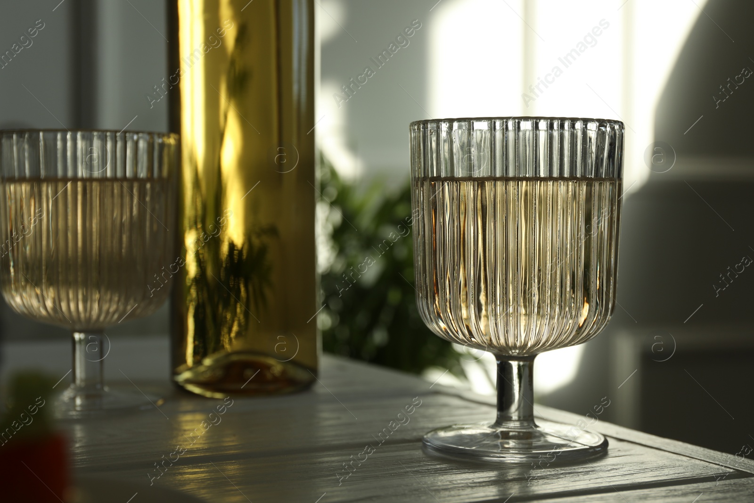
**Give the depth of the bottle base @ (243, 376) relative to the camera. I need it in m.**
0.641 metres

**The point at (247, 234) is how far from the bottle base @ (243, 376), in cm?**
7.3 centimetres

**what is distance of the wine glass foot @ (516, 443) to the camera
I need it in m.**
0.502 metres

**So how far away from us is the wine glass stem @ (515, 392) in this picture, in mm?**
518 millimetres

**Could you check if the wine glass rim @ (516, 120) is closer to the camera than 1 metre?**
yes

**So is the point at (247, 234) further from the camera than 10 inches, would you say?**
yes

